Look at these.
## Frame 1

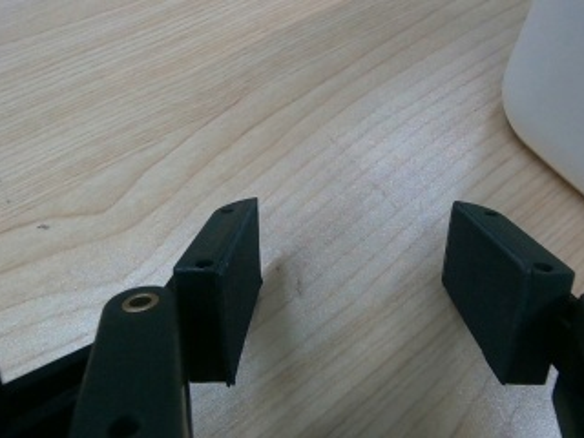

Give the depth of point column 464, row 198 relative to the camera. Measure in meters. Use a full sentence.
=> The estimated depth of point column 464, row 198 from the camera is 0.118 m.
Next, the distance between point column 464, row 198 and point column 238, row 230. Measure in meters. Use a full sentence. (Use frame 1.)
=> The Euclidean distance from point column 464, row 198 to point column 238, row 230 measures 0.074 m.
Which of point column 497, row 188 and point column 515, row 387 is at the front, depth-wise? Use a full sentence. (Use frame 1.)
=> Between point column 497, row 188 and point column 515, row 387, the one closer to the camera is point column 515, row 387.
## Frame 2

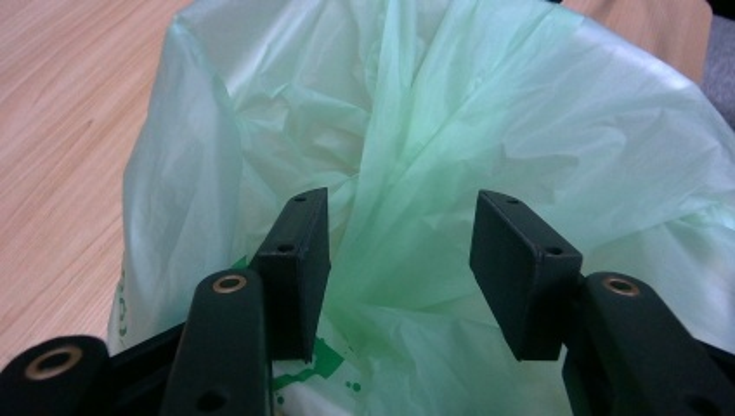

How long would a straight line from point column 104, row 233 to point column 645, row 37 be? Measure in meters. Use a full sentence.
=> The Euclidean distance from point column 104, row 233 to point column 645, row 37 measures 0.460 m.
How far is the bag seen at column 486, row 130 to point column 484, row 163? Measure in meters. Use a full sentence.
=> The estimated distance from point column 484, row 163 to the bag seen at column 486, row 130 is 0.015 m.
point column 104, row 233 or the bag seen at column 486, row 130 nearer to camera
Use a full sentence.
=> In the depth comparison of point column 104, row 233 and the bag seen at column 486, row 130, the closer one is the bag seen at column 486, row 130.
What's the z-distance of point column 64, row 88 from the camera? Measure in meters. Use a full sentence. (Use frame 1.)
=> The distance between the camera and point column 64, row 88 comes out to 0.157 m.
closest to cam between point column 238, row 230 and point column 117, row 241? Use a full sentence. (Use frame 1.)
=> Looking at point column 238, row 230 and point column 117, row 241, what sits nearer the lens is point column 238, row 230.
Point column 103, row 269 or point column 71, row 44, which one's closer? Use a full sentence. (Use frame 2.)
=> Between point column 71, row 44 and point column 103, row 269, the one that comes first in depth is point column 103, row 269.
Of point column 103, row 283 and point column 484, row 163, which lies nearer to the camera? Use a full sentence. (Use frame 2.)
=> In the comparison between point column 103, row 283 and point column 484, row 163, the closer to the camera is point column 484, row 163.
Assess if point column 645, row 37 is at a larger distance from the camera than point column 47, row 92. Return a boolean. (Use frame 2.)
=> True
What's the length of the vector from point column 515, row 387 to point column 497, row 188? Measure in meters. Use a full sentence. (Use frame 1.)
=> Measured in 3D, the distance from point column 515, row 387 to point column 497, row 188 is 0.057 m.
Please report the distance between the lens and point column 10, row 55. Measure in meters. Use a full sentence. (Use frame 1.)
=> The estimated depth of point column 10, row 55 from the camera is 0.170 m.
